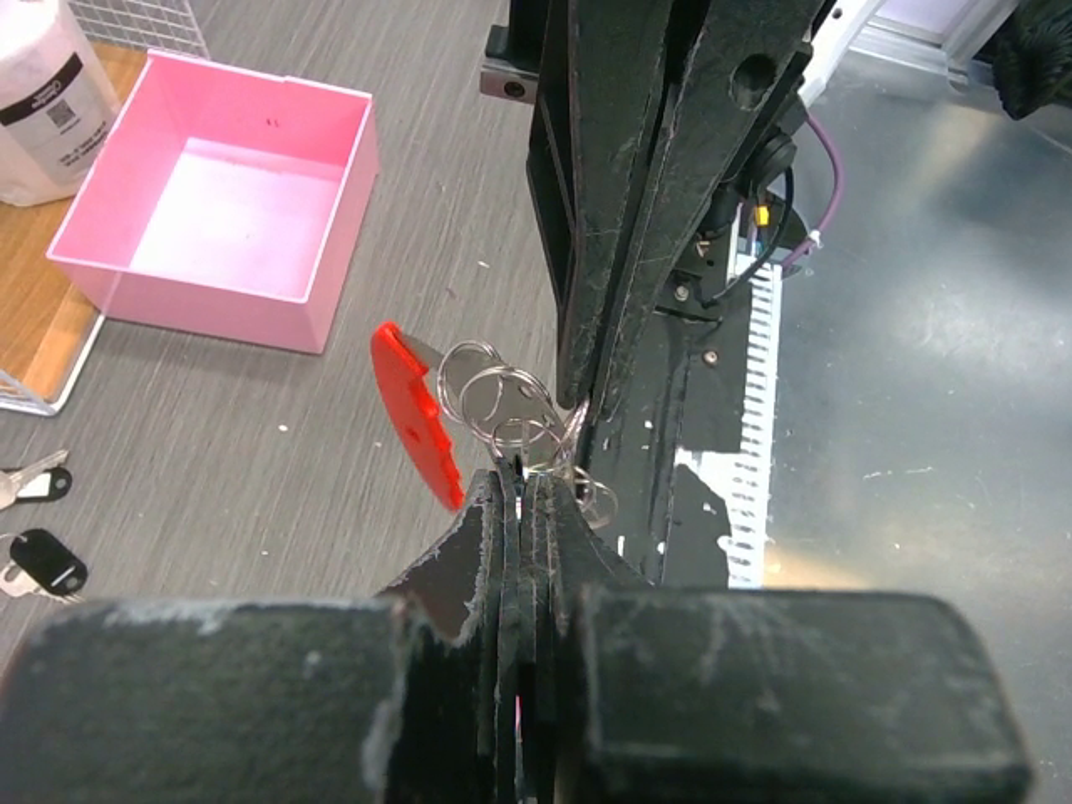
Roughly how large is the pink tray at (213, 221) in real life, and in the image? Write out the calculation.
Physical size ~ 17.8 cm
Opposite edges: (188, 331), (242, 70)
Size in the image = sqrt((242 - 188)**2 + (331 - 70)**2) = 267 px
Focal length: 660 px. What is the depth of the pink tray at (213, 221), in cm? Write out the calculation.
Depth = focal length * physical size / size in the image = 660 * 17.8 / 267 = 44.0 cm
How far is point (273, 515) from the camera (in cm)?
40.5
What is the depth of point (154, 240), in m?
0.459
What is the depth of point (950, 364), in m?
0.519
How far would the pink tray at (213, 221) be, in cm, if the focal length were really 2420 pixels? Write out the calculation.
Depth = focal length * physical size / size in the image = 2420 * 17.8 / 267 = 161.3 cm
